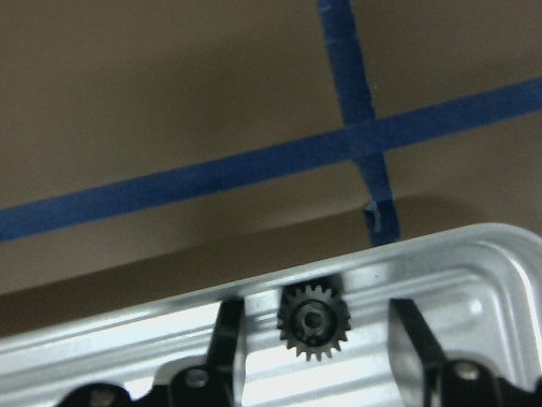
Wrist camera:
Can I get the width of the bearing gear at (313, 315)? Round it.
Around 0.02 meters.
